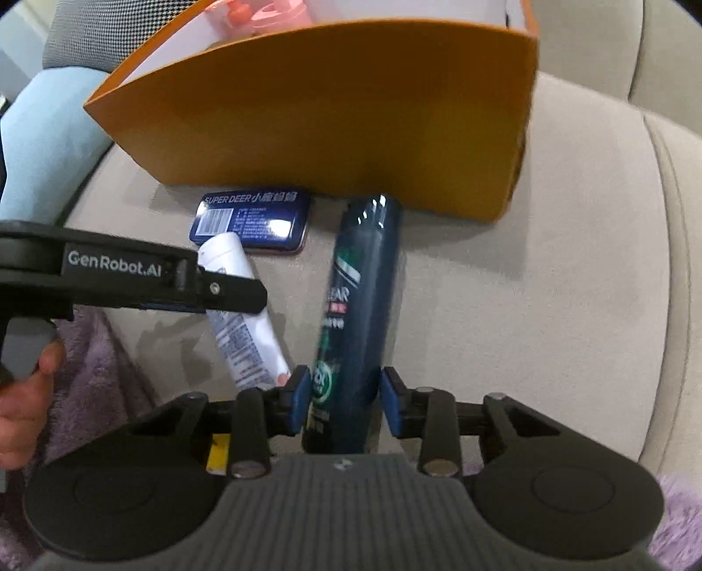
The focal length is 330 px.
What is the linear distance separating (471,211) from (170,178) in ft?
0.744

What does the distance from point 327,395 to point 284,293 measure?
7.4 centimetres

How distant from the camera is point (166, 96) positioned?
0.423 ft

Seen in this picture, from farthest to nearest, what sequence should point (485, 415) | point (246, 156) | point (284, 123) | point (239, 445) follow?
point (246, 156) → point (284, 123) → point (485, 415) → point (239, 445)

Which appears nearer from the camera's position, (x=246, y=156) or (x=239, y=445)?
(x=239, y=445)

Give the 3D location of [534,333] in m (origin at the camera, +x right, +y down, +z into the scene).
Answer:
(0.086, 0.016, 0.140)

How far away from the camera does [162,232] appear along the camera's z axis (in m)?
0.220

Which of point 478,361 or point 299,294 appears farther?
point 299,294

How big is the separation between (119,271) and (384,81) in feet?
0.382

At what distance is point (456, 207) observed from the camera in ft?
0.534

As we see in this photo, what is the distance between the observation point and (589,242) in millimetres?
145

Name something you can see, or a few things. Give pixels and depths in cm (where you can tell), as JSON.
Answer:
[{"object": "light blue cushion", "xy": [48, 131]}, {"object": "dark bottle", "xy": [360, 307], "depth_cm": 13.0}]

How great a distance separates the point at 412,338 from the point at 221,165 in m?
0.158

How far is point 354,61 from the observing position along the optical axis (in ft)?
0.312

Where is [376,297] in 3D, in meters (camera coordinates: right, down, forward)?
(0.009, -0.001, 0.132)

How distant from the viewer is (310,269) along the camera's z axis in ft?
0.595

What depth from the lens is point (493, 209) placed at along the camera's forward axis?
15.3 cm

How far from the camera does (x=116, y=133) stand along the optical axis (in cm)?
17.0
